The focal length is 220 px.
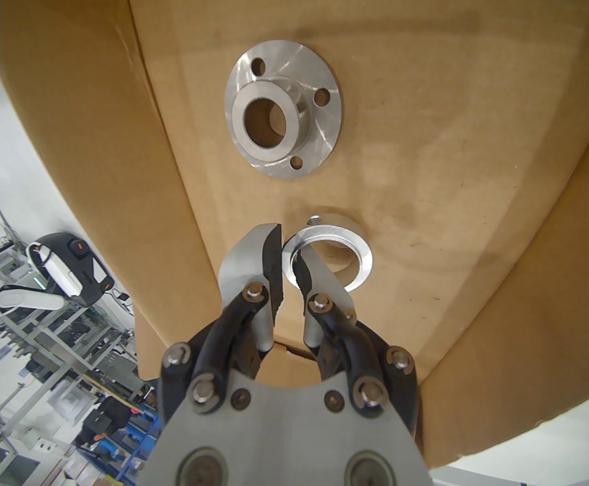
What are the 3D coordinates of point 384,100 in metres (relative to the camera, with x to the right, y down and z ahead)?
(0.038, -0.057, 0.084)

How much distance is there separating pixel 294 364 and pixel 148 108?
239 millimetres

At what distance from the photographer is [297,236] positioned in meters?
0.12

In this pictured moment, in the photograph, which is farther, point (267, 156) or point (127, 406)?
point (127, 406)

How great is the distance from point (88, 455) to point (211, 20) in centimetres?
593.7

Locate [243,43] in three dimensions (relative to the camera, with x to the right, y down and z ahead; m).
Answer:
(-0.019, -0.087, 0.090)

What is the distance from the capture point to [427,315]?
13.9 centimetres

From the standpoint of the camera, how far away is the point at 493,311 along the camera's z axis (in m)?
0.11

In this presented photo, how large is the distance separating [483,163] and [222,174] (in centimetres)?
13.0

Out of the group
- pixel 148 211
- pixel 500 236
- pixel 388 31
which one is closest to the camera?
pixel 388 31

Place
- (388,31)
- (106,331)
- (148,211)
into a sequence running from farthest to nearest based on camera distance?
(106,331) > (148,211) > (388,31)

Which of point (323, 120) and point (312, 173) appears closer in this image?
point (323, 120)

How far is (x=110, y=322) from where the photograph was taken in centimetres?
315.3

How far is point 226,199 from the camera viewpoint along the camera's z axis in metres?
0.15

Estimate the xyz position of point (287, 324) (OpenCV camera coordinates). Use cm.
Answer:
(0.0, 7.5, 21.0)

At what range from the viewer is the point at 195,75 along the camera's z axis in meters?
0.11

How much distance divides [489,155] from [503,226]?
1.34 inches

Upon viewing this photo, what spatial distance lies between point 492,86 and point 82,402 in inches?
171.60

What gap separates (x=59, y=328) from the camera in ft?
8.19

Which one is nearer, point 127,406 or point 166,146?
point 166,146

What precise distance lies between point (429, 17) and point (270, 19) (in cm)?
5.8

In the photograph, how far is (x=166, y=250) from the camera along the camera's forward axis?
159 mm

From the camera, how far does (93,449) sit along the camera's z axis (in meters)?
3.32
